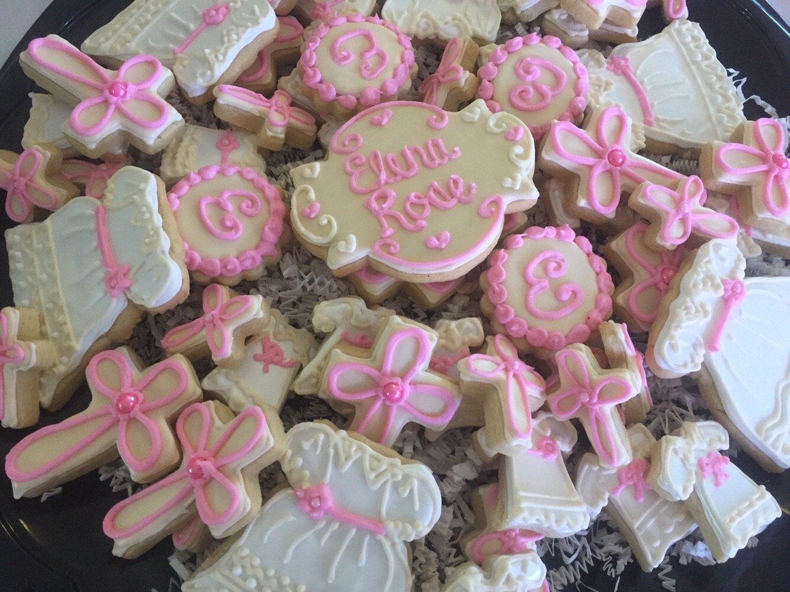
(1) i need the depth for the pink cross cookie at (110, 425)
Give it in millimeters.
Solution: That's 398 millimeters.
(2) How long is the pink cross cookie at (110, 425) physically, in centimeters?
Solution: 9.0 centimeters, roughly.
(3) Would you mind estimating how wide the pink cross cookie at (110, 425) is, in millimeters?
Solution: That'd be about 53 millimeters.
